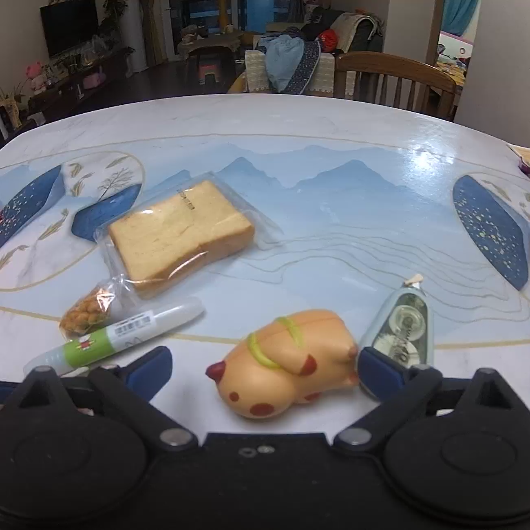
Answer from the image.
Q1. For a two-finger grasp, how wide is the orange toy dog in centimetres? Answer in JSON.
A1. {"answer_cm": 4.4}

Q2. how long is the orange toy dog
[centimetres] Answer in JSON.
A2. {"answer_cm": 7.2}

